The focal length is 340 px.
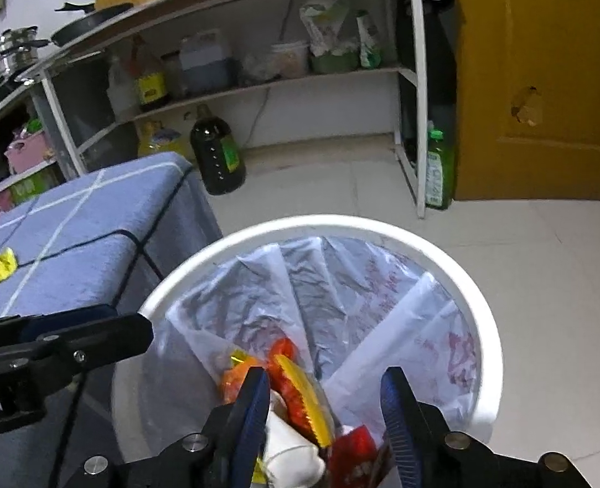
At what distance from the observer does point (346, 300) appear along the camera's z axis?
293 mm

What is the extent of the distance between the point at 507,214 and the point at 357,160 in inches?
23.33

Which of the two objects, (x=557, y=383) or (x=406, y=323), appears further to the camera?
(x=557, y=383)

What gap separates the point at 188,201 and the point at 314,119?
0.929m

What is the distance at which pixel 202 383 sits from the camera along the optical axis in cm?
25.6

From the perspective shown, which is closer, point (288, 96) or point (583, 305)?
point (583, 305)

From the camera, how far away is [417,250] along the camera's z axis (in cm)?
23.0

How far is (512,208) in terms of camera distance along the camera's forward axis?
0.910m

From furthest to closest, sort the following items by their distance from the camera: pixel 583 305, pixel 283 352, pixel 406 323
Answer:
pixel 583 305 > pixel 283 352 > pixel 406 323

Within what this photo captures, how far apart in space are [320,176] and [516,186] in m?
0.676

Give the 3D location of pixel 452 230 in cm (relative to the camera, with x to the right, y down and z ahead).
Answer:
(41.4, -4.5, 87.0)

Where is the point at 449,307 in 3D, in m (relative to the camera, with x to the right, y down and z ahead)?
(0.097, 0.039, 0.204)

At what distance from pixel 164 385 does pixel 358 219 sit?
194 mm

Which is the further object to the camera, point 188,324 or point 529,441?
point 529,441

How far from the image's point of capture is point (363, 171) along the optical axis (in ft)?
3.943

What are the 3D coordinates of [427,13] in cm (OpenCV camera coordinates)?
(37.2, -74.2, 83.8)

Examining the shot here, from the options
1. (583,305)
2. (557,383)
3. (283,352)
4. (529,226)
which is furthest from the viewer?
(529,226)

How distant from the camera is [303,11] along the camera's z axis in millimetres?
780

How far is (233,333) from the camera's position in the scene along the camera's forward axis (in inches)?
11.78

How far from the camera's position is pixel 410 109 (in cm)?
101.0

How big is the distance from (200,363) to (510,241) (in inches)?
33.60

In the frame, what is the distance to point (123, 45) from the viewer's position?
916 millimetres

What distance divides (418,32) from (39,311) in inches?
32.16
